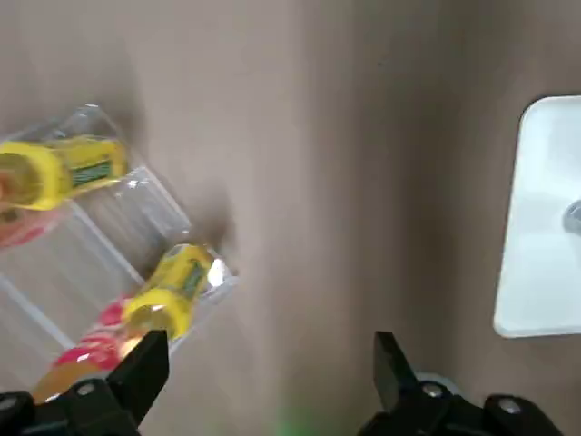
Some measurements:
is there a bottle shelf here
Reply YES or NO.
YES

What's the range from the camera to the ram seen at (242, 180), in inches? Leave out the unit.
Not found

